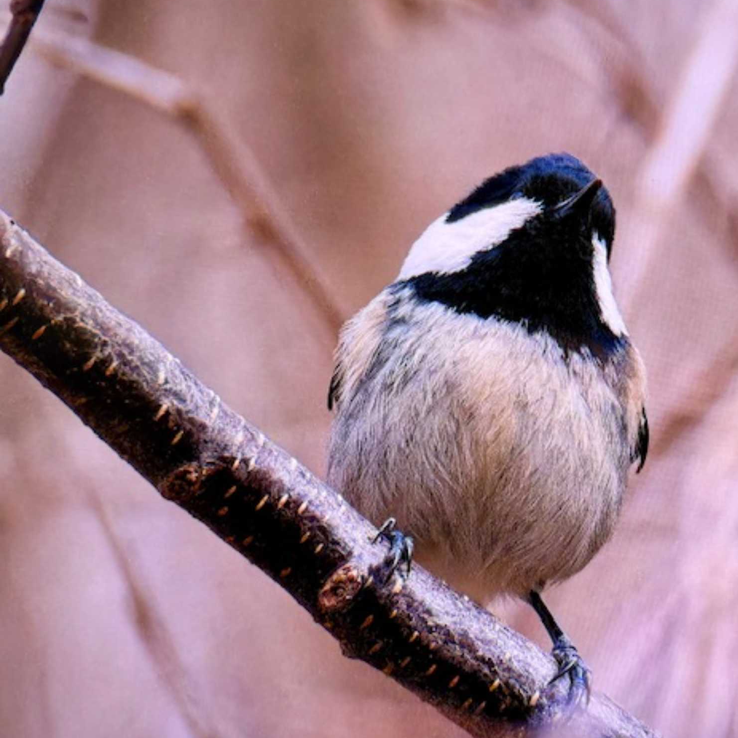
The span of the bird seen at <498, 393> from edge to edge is two inches.
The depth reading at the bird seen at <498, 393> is nine inches.
